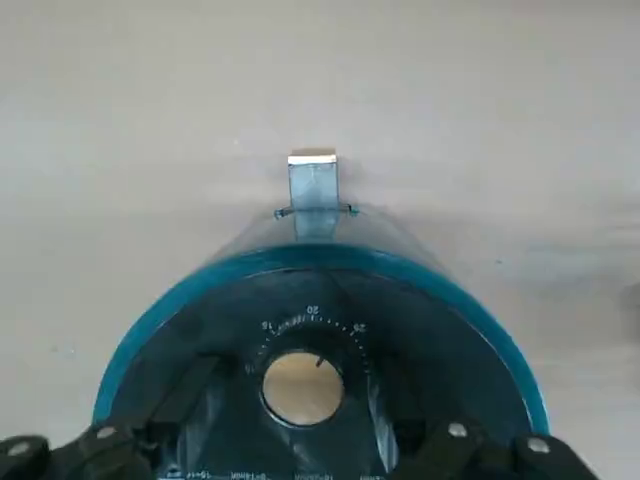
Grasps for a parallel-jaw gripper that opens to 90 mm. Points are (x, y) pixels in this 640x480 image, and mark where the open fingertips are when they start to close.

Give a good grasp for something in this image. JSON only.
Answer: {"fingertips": [[233, 354], [370, 379]]}

